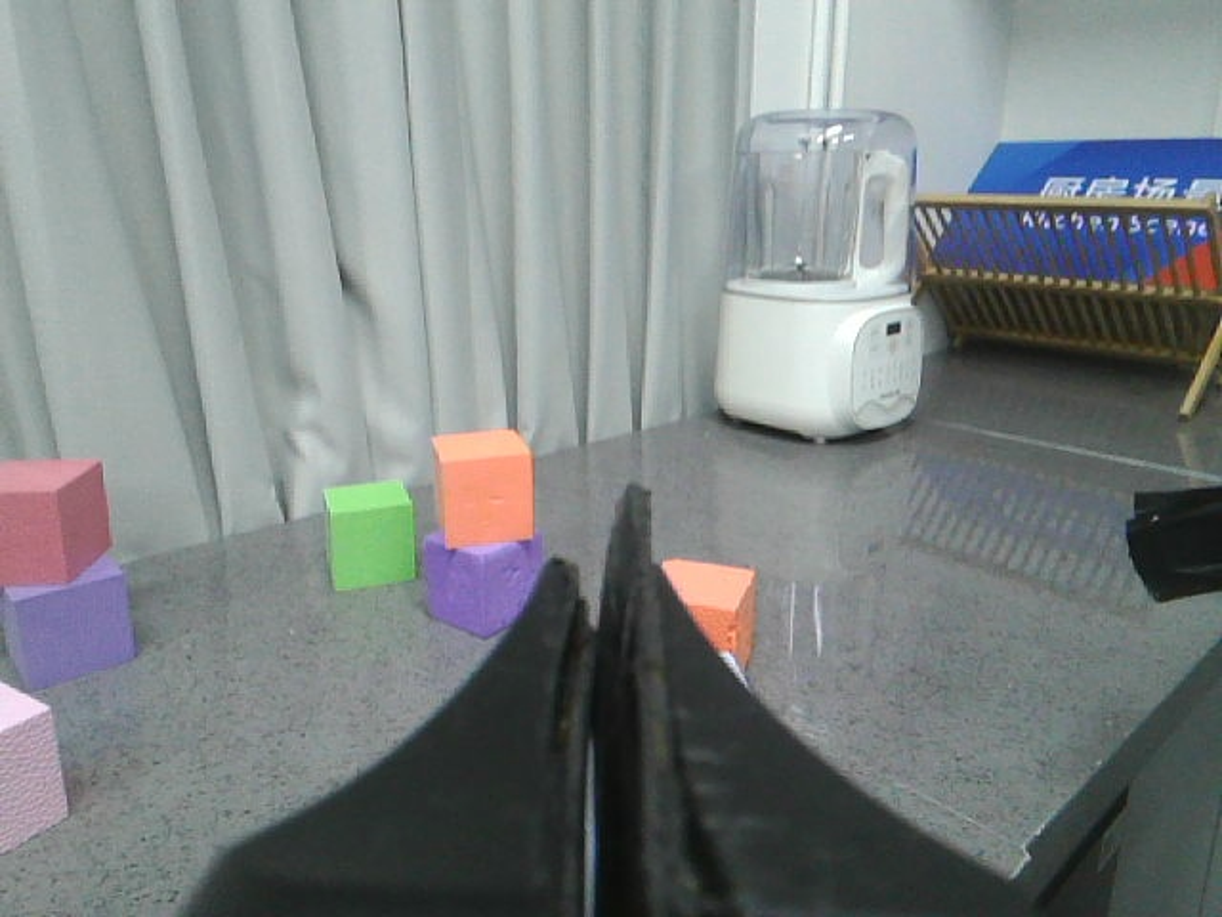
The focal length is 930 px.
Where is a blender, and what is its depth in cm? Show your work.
Position in the image: (821, 319)
Edge pixels: (819, 111), (819, 440)
Size in the image = 440 - 111 = 329 px
Actual size ≈ 37.1 cm
Depth = focal length · actual size / size in the image = 930 · 37.1 / 329 = 104.9 cm
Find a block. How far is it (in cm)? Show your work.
Position in the image: (52, 497)
Edge pixels: (56, 459), (56, 583)
Size in the image = 583 - 459 = 124 px
Actual size ≈ 8.1 cm
Depth = focal length · actual size / size in the image = 930 · 8.1 / 124 = 60.8 cm
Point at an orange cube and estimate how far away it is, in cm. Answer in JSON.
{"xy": [715, 591], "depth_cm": 56.8}
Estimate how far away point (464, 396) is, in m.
0.954
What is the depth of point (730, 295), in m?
1.117
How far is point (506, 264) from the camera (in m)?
0.968
